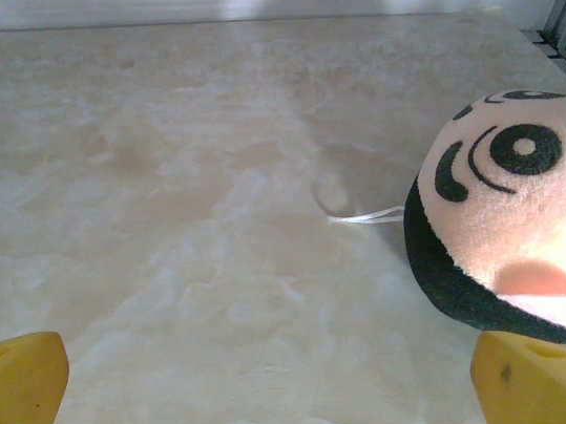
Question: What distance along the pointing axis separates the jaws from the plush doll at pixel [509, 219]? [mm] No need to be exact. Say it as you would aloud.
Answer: forty-three millimetres

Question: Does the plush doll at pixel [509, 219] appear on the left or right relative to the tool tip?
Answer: right

